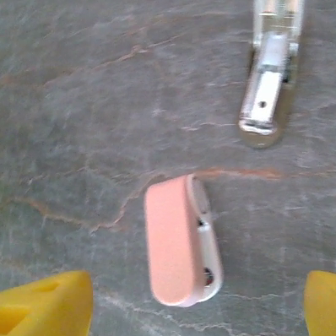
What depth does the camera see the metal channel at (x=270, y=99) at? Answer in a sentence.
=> Its depth is about 17.1 cm.
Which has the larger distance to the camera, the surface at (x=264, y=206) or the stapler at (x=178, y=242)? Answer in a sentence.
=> It's the surface at (x=264, y=206).
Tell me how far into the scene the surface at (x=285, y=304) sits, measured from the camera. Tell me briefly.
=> About 16.2 cm.
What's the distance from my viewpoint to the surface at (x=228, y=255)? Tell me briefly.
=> Close to 17.9 cm.
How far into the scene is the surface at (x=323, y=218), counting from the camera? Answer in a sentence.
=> It's roughly 16.3 cm from the lens.
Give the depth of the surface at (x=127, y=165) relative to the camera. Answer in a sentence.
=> The surface at (x=127, y=165) sits about 21.8 cm away.
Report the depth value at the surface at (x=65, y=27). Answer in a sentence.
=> It's roughly 27.1 cm from the lens.
